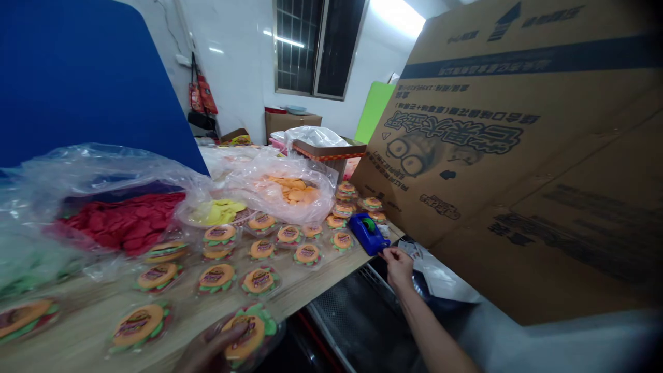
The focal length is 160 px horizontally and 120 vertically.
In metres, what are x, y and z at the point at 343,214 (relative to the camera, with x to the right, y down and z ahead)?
(0.064, 0.119, 0.525)

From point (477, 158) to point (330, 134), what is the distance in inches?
19.12

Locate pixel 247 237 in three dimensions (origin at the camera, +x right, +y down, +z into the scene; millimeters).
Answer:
(-217, 192, 463)

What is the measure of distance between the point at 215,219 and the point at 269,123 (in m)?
1.64

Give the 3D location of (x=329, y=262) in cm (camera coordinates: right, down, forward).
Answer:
(1.4, 26.4, 42.2)

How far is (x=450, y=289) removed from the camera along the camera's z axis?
63.5 centimetres

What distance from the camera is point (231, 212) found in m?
0.54

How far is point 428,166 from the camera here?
476 mm

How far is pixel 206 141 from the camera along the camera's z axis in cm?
125.9

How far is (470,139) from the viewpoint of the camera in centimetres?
38.2

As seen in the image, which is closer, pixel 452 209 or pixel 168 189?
pixel 452 209

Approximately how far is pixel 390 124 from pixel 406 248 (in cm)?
78.2

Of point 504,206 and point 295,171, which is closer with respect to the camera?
point 504,206

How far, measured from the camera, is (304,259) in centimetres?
39.7

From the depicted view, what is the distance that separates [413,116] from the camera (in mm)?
497

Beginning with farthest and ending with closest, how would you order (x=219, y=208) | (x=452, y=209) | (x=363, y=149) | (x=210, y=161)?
(x=210, y=161) → (x=363, y=149) → (x=219, y=208) → (x=452, y=209)

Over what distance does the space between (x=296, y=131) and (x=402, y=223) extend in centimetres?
64.0

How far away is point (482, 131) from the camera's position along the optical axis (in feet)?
1.19

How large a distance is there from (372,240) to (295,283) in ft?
0.80

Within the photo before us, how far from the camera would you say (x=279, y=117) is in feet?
5.65

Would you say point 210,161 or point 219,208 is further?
point 210,161

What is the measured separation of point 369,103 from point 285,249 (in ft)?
3.44

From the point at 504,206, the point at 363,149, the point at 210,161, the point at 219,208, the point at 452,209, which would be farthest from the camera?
the point at 210,161
